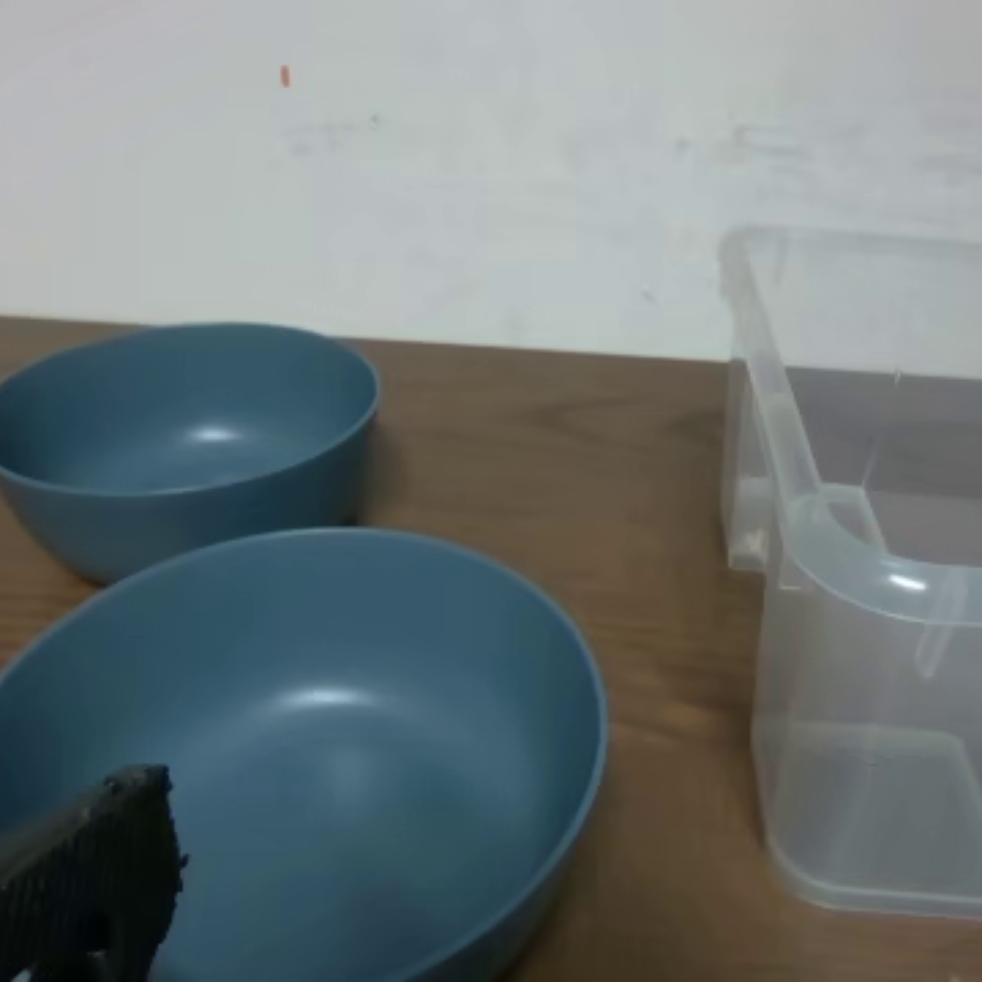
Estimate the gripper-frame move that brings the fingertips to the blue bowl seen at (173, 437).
Left by 8.4 inches, then down by 4.1 inches, then forward by 14.0 inches.
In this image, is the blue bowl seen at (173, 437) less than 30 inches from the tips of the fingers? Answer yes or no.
Yes.
